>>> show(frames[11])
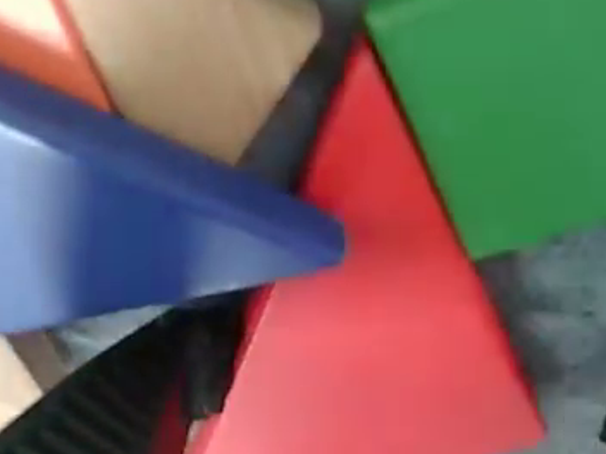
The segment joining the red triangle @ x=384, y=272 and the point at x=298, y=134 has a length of 23 millimeters.
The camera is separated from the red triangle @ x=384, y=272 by 108 millimeters.
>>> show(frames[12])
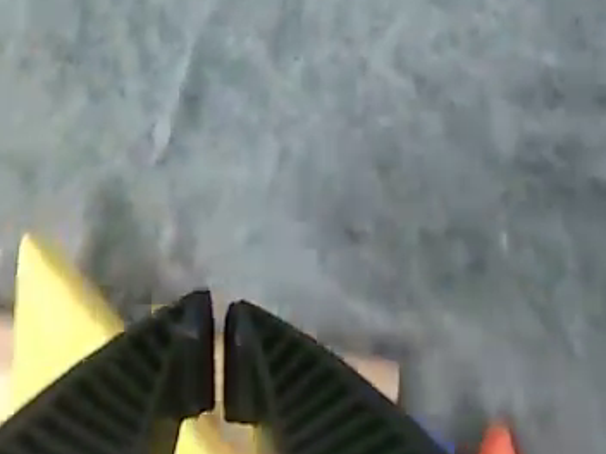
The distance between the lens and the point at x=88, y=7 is 170 millimeters.
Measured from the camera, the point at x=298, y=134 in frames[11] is 102 millimeters away.
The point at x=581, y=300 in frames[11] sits 116 millimeters from the camera.
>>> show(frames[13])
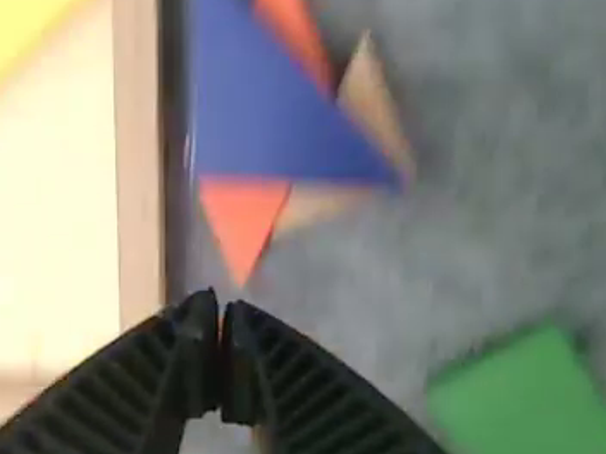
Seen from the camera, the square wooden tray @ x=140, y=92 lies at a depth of 169 millimeters.
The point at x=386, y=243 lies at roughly 187 millimeters from the camera.
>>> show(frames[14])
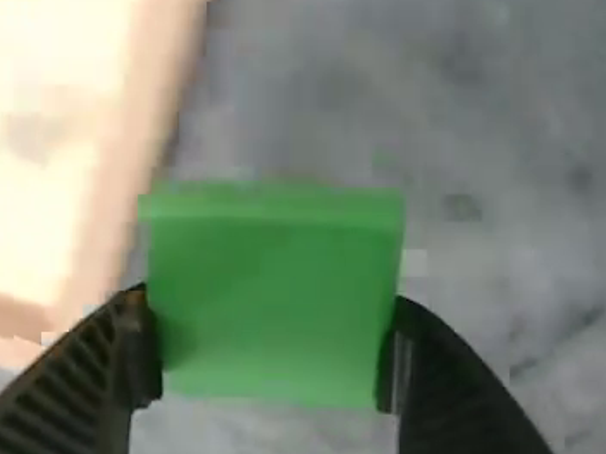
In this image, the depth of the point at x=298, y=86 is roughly 138 millimeters.
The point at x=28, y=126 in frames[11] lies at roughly 84 millimeters from the camera.
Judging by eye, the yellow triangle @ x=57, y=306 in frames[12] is 161 millimeters from the camera.
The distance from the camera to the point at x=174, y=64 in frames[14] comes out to 128 millimeters.
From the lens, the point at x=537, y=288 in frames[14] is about 160 millimeters away.
